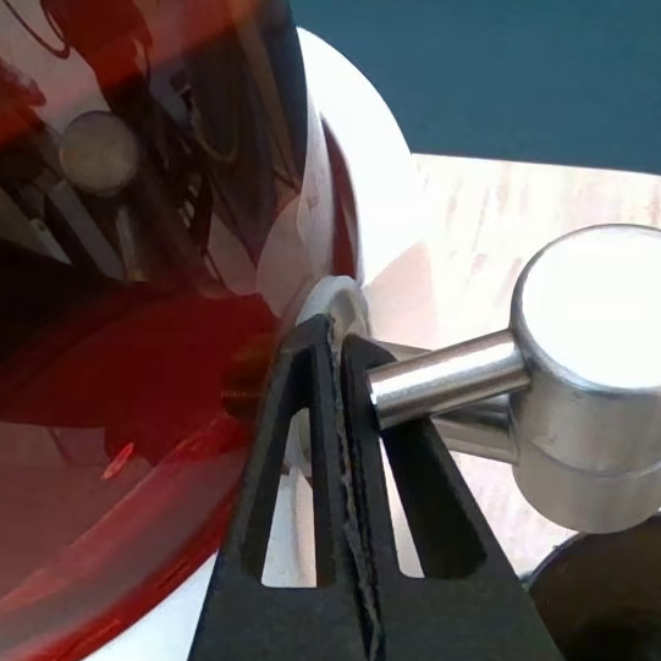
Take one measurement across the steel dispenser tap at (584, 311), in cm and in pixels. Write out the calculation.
Physical size ~ 3.7 cm
Endpoints: (504, 459), (632, 226)
Size in the image = sqrt((632 - 504)**2 + (459 - 226)**2) = 266 px
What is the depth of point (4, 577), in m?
0.11
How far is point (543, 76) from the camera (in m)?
0.92
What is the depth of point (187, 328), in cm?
10.9
